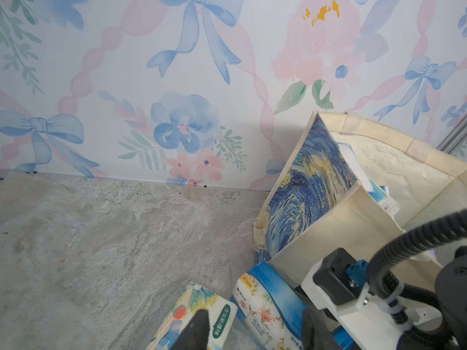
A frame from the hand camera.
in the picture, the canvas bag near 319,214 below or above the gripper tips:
Above.
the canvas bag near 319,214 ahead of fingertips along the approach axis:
7.6 inches.
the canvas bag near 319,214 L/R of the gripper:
Right.
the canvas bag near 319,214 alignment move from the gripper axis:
Right 3.4 inches, then down 2.7 inches.
